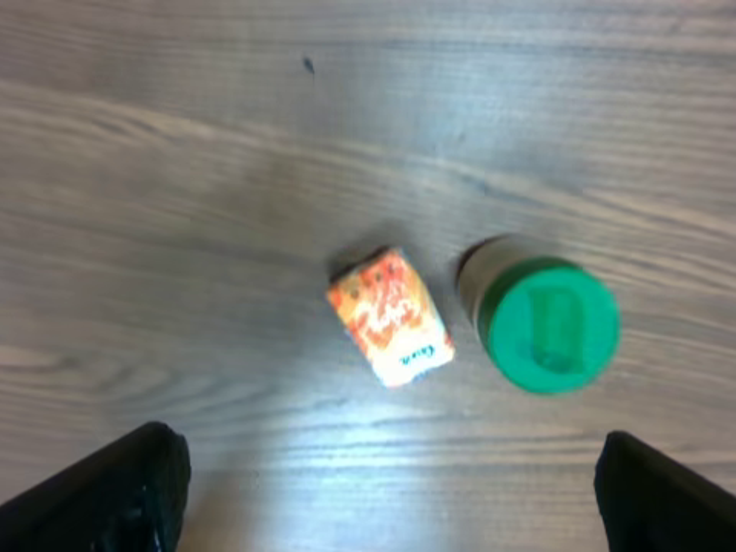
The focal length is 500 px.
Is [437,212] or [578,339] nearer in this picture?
[578,339]

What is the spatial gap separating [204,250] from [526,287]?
0.193m

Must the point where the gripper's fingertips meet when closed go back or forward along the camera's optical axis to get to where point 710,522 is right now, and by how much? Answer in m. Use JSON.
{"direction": "back", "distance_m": 0.033}

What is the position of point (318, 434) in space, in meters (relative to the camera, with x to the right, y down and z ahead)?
(-0.034, 0.109, 0.343)

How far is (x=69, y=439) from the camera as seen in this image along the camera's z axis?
0.342 m

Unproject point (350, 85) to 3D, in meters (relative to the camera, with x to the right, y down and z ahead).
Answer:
(-0.010, -0.110, 0.289)

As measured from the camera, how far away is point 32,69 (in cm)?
28.6

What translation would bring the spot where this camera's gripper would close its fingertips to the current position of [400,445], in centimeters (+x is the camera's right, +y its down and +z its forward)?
(2.0, 8.4, 25.1)

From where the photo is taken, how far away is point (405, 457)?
348 mm

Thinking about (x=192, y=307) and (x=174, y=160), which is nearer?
(x=174, y=160)

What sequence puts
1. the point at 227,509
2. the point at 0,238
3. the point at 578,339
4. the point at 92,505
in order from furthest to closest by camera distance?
the point at 227,509
the point at 0,238
the point at 578,339
the point at 92,505

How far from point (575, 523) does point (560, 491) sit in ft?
0.106

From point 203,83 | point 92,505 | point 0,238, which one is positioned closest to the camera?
point 92,505

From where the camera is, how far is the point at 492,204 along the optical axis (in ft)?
1.003

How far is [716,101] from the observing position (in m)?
0.291

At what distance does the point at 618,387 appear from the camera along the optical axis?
13.23 inches

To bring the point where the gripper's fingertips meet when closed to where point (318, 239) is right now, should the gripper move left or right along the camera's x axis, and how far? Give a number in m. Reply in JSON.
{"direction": "left", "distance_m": 0.034}

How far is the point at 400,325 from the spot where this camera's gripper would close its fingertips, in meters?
0.201

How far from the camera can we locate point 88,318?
32.2cm

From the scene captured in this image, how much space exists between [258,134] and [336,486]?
0.800ft

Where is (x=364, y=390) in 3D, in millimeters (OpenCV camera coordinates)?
(-2, 77, 335)

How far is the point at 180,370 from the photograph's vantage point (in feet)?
1.085

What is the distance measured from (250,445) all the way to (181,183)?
0.180 m

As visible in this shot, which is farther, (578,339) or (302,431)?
(302,431)

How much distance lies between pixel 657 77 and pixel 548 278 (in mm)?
159

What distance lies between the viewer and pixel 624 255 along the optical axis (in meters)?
0.314

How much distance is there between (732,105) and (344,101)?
23.5 cm
